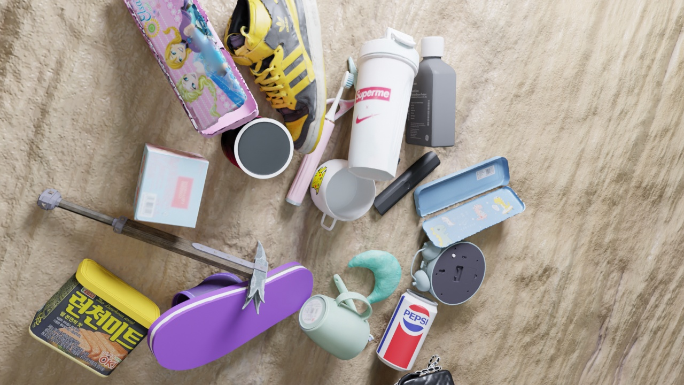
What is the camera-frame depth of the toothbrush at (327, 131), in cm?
76.2
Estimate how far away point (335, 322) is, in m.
0.762
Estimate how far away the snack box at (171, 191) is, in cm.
66.6
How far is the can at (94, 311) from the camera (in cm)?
67.5
